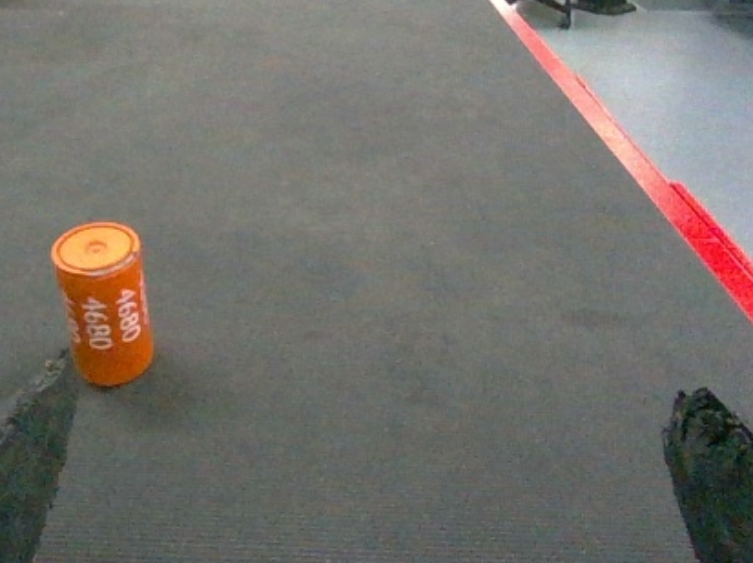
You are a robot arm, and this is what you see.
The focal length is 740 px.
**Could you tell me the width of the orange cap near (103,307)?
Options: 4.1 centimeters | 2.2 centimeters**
4.1 centimeters

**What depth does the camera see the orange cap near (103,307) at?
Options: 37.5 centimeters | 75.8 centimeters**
37.5 centimeters

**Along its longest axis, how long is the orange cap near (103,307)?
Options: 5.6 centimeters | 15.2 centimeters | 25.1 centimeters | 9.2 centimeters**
9.2 centimeters

